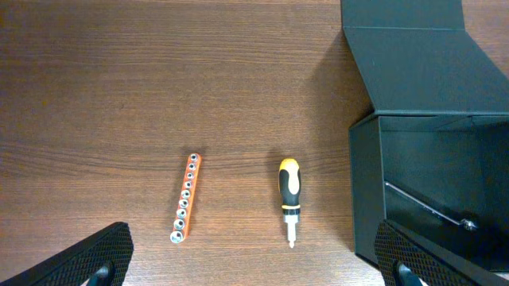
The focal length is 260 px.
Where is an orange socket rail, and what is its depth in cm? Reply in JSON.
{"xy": [179, 235], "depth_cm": 34.0}
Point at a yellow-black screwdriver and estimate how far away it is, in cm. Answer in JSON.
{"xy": [289, 168], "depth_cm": 34.5}
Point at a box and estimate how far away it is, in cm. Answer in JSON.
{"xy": [430, 141], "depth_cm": 38.6}
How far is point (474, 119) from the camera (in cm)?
32.6
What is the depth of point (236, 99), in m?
0.39
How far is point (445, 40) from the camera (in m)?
0.40
